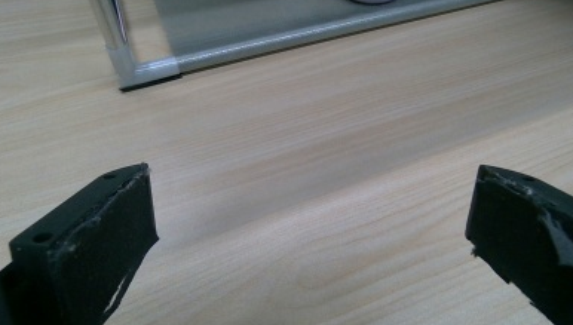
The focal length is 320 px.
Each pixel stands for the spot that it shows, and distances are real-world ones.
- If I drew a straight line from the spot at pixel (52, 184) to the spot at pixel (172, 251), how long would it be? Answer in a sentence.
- The straight-line distance between the spot at pixel (52, 184) and the spot at pixel (172, 251) is 2.9 in.
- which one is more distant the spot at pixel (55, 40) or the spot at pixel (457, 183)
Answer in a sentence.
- Of the spot at pixel (55, 40) and the spot at pixel (457, 183), the one sitting further away is the spot at pixel (55, 40).
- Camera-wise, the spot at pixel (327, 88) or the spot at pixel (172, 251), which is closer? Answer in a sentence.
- Looking at the spot at pixel (327, 88) and the spot at pixel (172, 251), the camera sits closer to the spot at pixel (172, 251).
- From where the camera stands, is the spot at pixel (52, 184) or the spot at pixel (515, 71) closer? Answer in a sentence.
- Looking at the spot at pixel (52, 184) and the spot at pixel (515, 71), what sits nearer the lens is the spot at pixel (52, 184).
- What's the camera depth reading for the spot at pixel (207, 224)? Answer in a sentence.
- The spot at pixel (207, 224) is at a depth of 5.8 in.
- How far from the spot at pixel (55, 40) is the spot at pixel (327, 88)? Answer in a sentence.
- Measured in 3D, the distance from the spot at pixel (327, 88) to the spot at pixel (55, 40) is 7.5 in.
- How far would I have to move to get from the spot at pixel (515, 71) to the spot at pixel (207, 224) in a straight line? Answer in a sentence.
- Taking depth into account, the spot at pixel (515, 71) and the spot at pixel (207, 224) are 8.9 in apart.
